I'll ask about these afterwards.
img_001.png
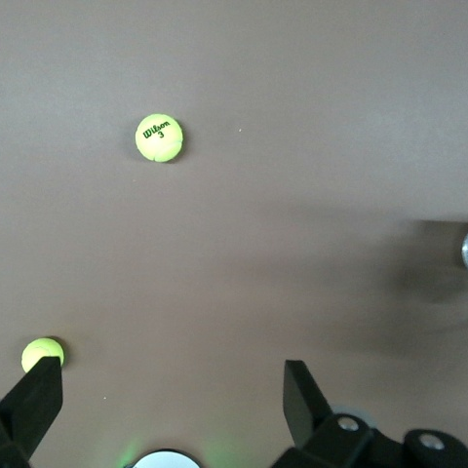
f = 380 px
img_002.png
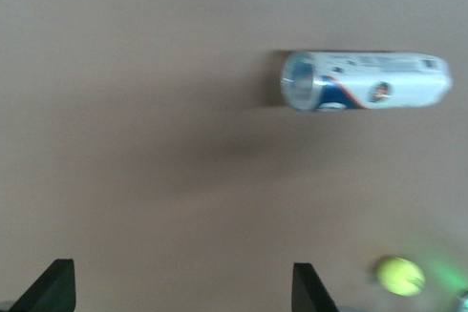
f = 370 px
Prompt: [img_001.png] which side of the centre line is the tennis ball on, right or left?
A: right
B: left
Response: B: left

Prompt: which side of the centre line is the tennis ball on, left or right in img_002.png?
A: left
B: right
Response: B: right

